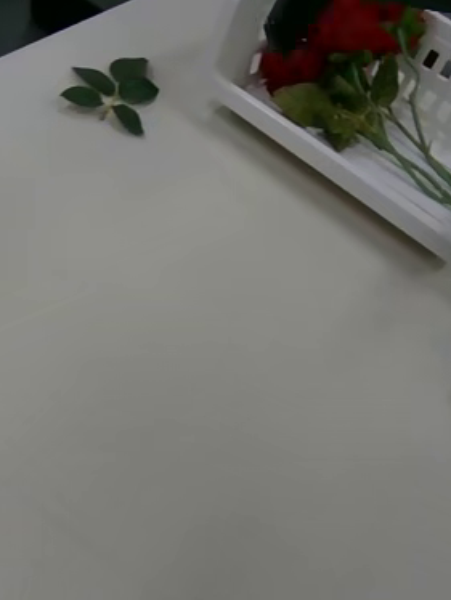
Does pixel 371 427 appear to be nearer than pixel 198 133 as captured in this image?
Yes

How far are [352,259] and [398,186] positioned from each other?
150mm

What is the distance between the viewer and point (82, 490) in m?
0.381

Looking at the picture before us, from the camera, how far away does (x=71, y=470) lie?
389 mm

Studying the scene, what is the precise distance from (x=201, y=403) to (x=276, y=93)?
16.79 inches

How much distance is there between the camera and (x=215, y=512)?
15.71 inches

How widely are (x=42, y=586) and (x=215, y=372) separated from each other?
0.674 feet

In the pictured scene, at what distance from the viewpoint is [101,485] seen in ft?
1.273

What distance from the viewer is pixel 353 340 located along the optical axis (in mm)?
553

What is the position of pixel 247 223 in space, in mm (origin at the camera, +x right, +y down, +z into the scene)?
(20, -71, 620)

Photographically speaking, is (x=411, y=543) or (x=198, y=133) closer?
(x=411, y=543)

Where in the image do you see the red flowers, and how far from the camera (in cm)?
[341,32], 73.0 cm

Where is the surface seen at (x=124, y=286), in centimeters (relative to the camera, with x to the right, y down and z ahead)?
(-8.3, -1.0, 51.5)

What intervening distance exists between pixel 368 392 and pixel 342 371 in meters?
0.027

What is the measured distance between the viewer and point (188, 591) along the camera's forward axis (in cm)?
35.8

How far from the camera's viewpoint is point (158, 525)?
1.249 feet

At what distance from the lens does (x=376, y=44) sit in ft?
2.455

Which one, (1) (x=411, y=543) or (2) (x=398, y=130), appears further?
(2) (x=398, y=130)
